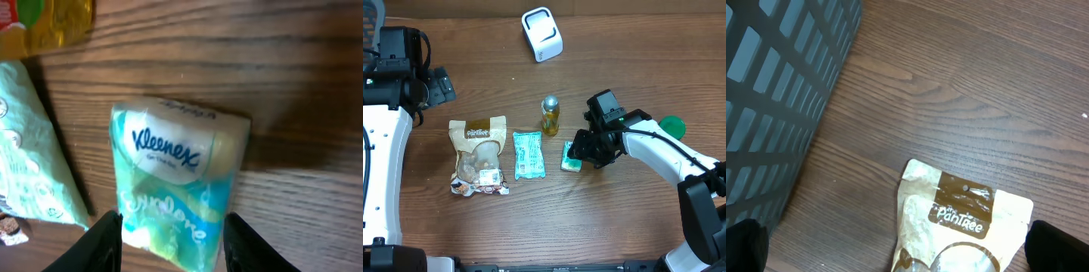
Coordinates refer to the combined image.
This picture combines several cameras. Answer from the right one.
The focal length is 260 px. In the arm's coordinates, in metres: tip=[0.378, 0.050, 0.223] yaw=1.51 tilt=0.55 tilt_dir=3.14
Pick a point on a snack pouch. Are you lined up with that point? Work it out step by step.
Snack pouch: at (962, 231)
Spot straight below the gripper: (893, 188)
Offset right in the image ≈ 0.081 m
Offset up in the image ≈ -0.047 m
Image right, in the arm's axes = (cos(yaw), sin(yaw)) = (cos(1.51), sin(1.51)) = (0.061, 0.998)
Image up, in the arm's axes = (-sin(yaw), cos(yaw)) = (-0.998, 0.061)
Move = offset right × image right + offset up × image up = 0.081 × (0.061, 0.998) + (-0.047) × (-0.998, 0.061) = (0.052, 0.078) m
Target = tip + move = (0.378, 0.050) + (0.052, 0.078) = (0.430, 0.128) m
Distance to move = √(0.052² + 0.078²) = 0.094 m
Lined up (within 0.02 m)? 0.094 ≥ 0.02, so no
